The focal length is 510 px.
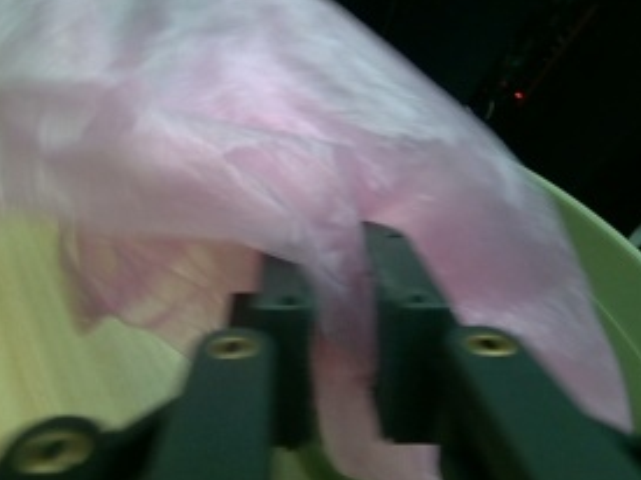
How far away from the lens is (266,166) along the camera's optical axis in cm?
9.5

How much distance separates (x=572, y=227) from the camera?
0.266 meters

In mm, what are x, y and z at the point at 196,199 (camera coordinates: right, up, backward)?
(-23, 8, -94)

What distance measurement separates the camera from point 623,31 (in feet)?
5.377

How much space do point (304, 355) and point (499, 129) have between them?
7.317 ft

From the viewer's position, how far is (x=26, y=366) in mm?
291

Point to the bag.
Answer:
(182, 145)

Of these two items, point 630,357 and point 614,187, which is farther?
point 614,187

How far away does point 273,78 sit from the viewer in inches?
4.38

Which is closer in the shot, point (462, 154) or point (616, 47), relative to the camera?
point (462, 154)

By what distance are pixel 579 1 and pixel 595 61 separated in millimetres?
255

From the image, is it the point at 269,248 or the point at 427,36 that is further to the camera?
the point at 427,36

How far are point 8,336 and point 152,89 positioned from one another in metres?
0.265

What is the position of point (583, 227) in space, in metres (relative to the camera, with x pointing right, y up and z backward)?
(0.132, 0.007, -0.262)

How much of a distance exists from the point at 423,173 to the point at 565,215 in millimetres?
194

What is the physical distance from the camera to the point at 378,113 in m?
0.109

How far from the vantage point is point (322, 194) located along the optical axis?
0.094 m

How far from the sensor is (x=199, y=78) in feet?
0.349
